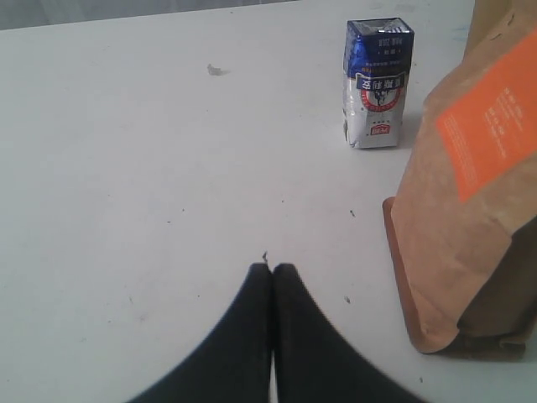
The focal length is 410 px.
Input: Would taping a card over the left half of the image leave the brown pouch mostly uncovered?
Output: yes
Input: If the image were rotated by four quarter turns, would the brown pouch sit on the right or left?
Output: right
